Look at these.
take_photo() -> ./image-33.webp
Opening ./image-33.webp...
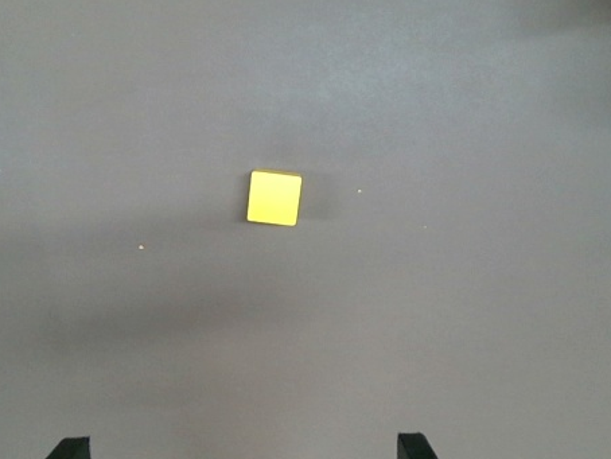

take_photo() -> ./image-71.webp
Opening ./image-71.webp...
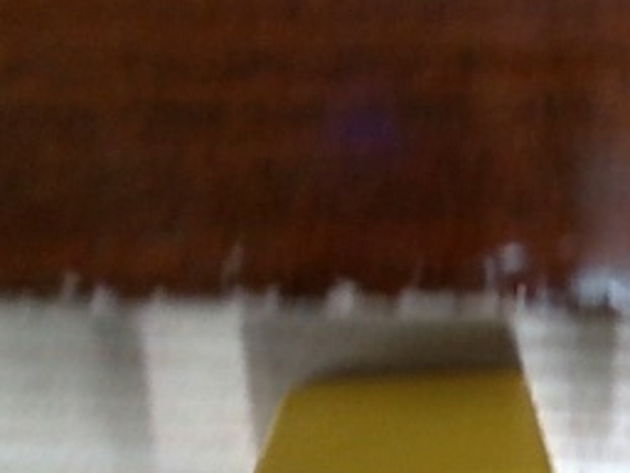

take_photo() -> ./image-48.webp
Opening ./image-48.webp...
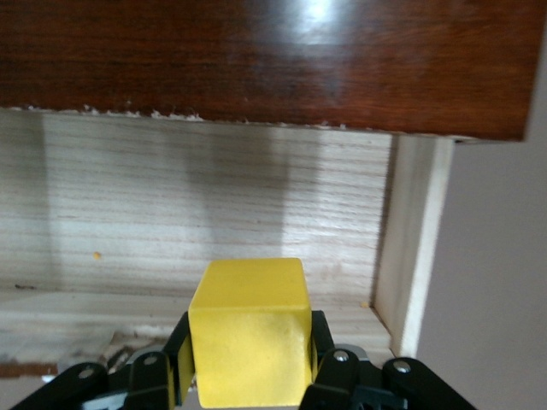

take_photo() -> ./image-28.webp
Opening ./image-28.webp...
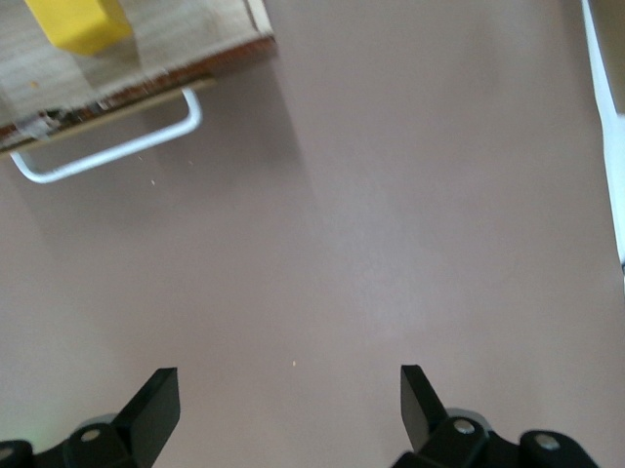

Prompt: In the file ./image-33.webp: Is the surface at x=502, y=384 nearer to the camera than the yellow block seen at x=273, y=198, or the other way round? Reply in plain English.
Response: Looks like the yellow block seen at x=273, y=198.

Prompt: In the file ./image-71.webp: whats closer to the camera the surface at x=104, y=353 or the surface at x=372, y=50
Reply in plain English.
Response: The surface at x=372, y=50 sits closer.

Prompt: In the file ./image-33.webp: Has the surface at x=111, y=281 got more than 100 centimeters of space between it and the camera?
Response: Nope

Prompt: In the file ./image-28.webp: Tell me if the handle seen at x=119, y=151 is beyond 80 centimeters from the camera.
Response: Nope

